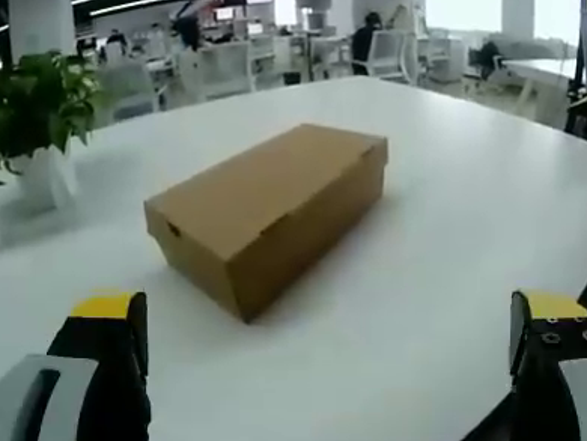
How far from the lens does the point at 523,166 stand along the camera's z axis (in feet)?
1.61

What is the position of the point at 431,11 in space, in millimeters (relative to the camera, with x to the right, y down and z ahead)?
(2464, -3695, 4440)

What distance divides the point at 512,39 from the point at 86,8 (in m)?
8.01

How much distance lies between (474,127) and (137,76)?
8.632 ft

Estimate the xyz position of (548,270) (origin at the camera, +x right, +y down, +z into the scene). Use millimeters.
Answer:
(296, 77, 288)

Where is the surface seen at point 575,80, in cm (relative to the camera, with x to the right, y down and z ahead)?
(90.4, -39.9, 64.4)

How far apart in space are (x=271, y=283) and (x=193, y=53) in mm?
2254

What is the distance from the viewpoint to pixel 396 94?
971mm

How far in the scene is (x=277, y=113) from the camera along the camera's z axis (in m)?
0.88

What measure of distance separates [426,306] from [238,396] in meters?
0.20

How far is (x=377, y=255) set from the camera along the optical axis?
1.221 ft

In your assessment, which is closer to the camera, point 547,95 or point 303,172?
point 303,172

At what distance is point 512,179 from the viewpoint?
18.11 inches

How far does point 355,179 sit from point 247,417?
0.956 ft

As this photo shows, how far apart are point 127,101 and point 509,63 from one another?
10.257ft

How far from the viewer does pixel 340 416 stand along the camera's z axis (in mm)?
220

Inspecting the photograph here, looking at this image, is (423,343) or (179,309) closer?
(423,343)

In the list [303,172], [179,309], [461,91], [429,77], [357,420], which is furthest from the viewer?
[429,77]

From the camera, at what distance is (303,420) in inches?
8.66

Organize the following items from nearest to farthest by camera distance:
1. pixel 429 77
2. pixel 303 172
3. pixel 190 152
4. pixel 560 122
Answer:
pixel 303 172
pixel 190 152
pixel 560 122
pixel 429 77

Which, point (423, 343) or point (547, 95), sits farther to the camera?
point (547, 95)

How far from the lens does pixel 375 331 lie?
0.28 m

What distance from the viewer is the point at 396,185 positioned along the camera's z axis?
19.45 inches
